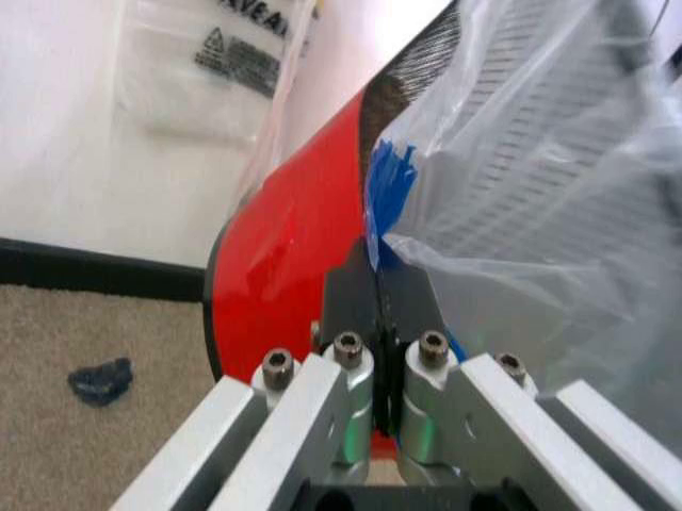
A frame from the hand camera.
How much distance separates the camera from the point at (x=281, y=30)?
377 millimeters.

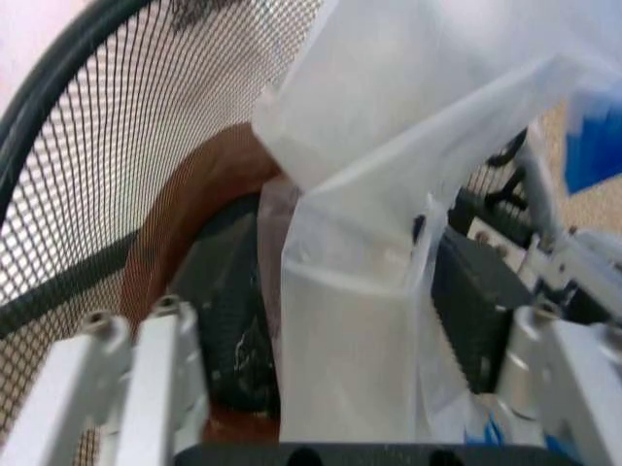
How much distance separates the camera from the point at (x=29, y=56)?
295 millimeters.

